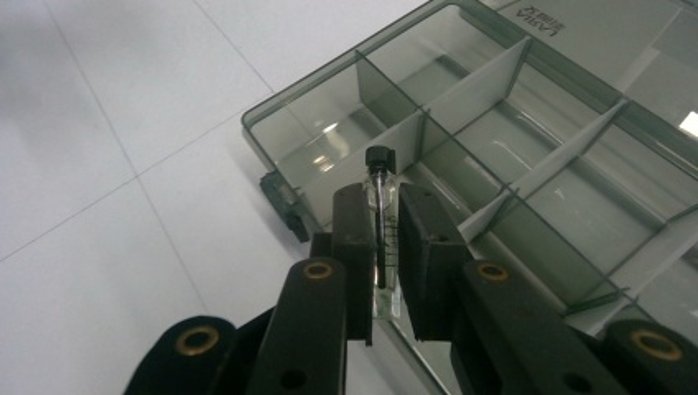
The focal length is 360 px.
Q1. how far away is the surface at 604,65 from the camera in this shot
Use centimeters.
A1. 19.9 cm

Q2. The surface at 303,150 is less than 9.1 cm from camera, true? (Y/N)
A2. N

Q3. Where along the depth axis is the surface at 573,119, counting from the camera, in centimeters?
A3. 18.5 cm

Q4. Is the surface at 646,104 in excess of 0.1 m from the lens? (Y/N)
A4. Y

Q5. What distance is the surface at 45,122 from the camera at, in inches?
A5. 8.9 in

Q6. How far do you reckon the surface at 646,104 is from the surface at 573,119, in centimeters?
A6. 4.0 cm

